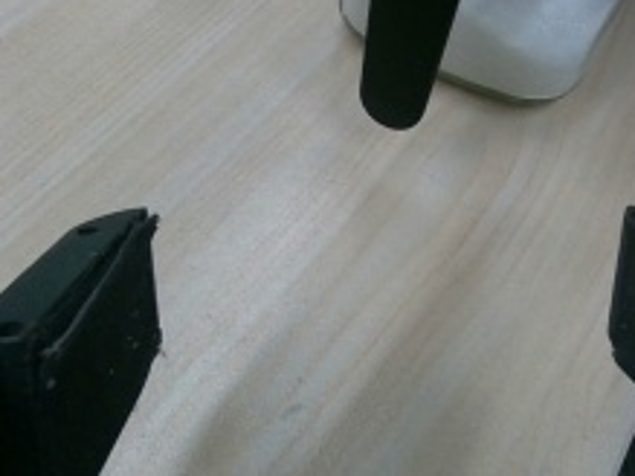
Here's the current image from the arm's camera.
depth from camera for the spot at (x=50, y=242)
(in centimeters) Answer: 15.0
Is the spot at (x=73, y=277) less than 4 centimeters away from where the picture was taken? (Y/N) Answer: N
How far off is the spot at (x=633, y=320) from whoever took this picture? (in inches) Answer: 3.6
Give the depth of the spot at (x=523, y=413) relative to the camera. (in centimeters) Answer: 13.1
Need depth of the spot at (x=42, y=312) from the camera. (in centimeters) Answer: 6.9
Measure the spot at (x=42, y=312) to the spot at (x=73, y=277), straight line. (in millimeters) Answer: 8
